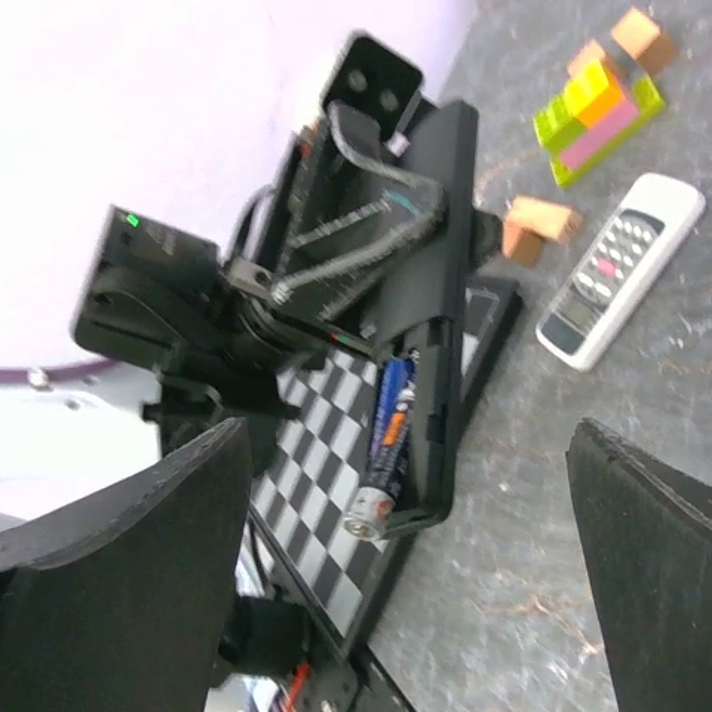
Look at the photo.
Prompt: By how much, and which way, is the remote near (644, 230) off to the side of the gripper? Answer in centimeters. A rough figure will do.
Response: right: 15 centimeters

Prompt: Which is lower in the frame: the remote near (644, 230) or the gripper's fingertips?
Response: the gripper's fingertips

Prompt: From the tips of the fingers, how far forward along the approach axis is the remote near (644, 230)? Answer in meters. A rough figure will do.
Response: 0.24 meters

